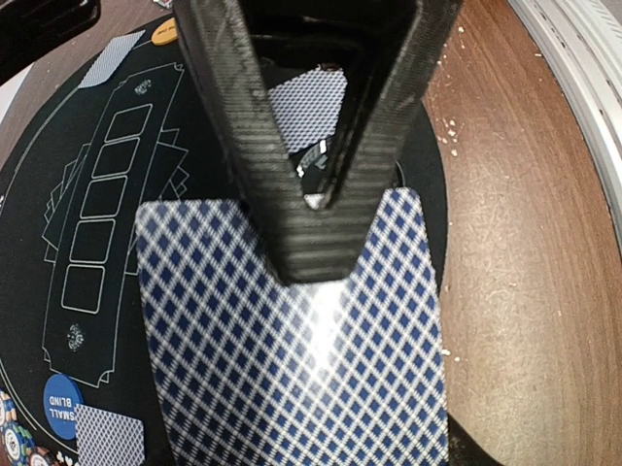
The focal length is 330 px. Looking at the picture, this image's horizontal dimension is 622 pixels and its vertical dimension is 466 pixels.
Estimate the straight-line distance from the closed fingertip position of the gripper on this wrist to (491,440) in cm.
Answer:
10.4

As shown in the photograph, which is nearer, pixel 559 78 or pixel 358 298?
pixel 358 298

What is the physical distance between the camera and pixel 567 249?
151 mm

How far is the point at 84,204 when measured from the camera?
0.706 ft

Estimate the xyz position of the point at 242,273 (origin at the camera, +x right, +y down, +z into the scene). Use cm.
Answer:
(-1.4, 0.6, 5.9)

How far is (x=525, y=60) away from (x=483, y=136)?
99mm

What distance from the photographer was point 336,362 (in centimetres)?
6.0

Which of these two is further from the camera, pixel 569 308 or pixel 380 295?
pixel 569 308

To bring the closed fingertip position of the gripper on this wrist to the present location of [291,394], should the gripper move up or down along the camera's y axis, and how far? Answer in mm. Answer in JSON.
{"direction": "up", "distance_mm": 24}

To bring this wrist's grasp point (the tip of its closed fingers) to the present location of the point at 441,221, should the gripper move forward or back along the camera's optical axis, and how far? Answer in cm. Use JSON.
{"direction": "forward", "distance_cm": 7.3}

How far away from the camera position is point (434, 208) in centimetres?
16.9

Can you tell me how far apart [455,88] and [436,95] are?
0.016 metres

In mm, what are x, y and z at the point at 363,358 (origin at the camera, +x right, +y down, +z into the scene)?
(9, 23, 61)

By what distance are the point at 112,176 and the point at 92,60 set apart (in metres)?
0.224

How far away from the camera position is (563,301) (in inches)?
5.65

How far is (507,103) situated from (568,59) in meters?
0.101

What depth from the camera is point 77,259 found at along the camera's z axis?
0.656 feet

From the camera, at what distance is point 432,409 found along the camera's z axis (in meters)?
0.062

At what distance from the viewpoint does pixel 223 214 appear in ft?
0.194

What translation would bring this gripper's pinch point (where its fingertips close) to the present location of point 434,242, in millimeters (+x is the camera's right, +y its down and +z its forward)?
(59, -53, 71)

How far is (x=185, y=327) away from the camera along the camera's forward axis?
0.182ft

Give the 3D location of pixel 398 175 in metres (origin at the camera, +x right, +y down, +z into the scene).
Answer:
(0.045, -0.038, 0.179)

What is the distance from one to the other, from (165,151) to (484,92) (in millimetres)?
230

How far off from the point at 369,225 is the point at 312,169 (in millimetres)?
127

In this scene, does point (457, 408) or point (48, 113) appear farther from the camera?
point (48, 113)

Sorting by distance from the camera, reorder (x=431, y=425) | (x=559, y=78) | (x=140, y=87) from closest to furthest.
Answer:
(x=431, y=425) < (x=559, y=78) < (x=140, y=87)

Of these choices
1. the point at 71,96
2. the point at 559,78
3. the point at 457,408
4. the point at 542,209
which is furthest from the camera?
the point at 71,96
